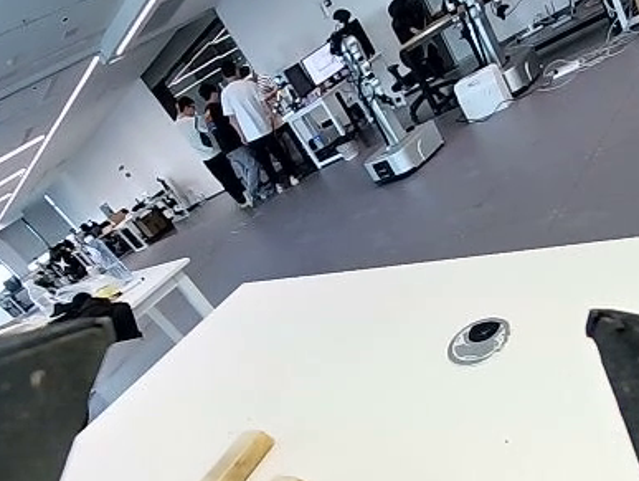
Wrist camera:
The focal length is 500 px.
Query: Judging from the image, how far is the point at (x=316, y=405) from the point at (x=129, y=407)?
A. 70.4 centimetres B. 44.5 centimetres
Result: B
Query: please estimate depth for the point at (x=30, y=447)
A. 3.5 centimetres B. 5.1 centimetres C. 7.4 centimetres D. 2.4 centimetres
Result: C
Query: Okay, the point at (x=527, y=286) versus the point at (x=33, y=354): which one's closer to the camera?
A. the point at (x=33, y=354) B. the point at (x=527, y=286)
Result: A
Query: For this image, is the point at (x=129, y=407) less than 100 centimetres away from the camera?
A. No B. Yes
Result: B
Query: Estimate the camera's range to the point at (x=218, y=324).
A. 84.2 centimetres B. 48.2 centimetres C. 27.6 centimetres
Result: A
